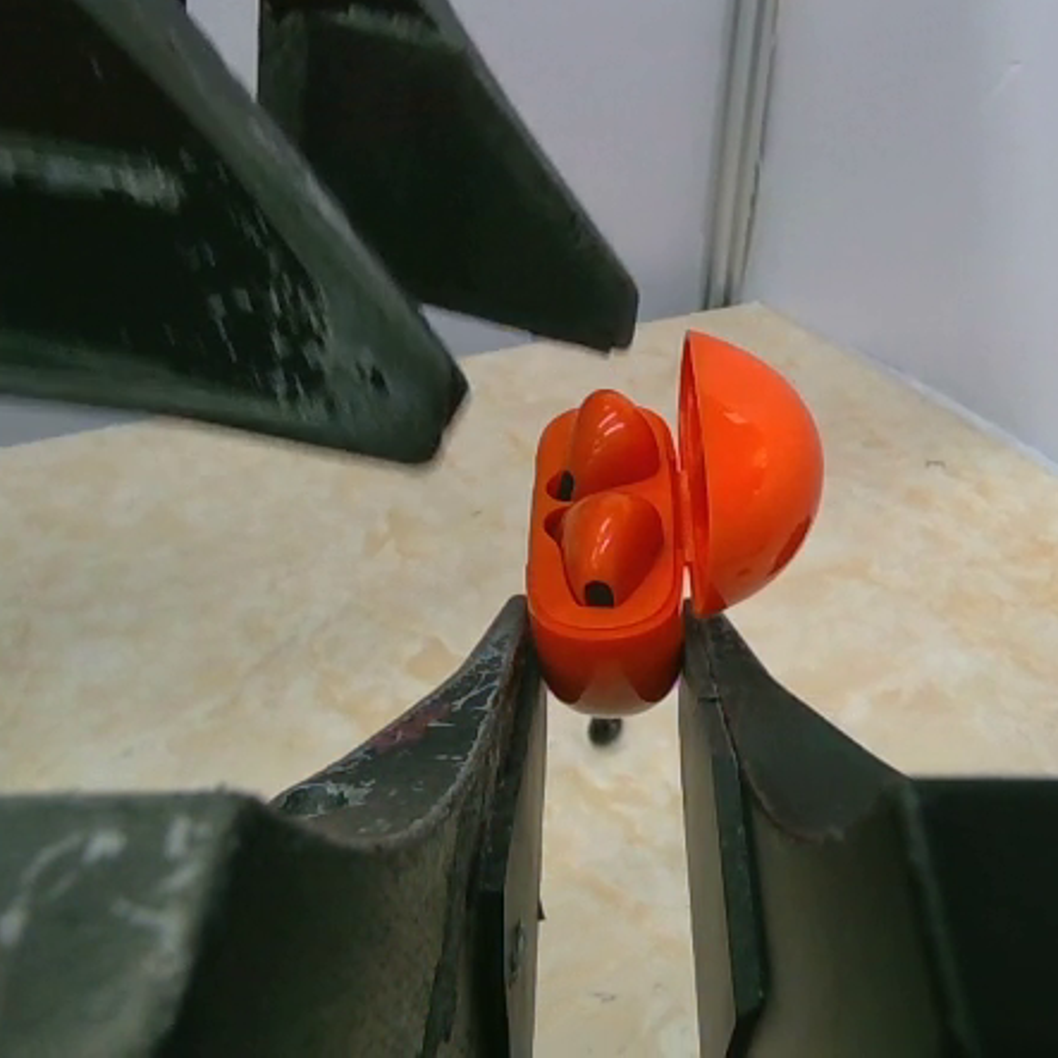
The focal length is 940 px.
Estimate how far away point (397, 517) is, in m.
0.58
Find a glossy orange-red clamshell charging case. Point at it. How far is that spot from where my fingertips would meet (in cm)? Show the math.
Where the fingertips would meet: at (628, 619), depth: about 14.9 cm
Glossy orange-red clamshell charging case: at (634, 509), depth: about 11.8 cm
Forward = object depth - fingertip depth = 11.8 - 14.9 = -3.1 cm
Right of the fingertips: about 0.1 cm
Down from the fingertips: about -1.8 cm
Straight-line distance = sqrt(forward^2 + right^2 + down^2) = sqrt((-3.1)^2 + 0.1^2 + (-1.8)^2) = 3.6 cm
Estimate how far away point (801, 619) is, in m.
0.52
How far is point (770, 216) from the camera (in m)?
0.89
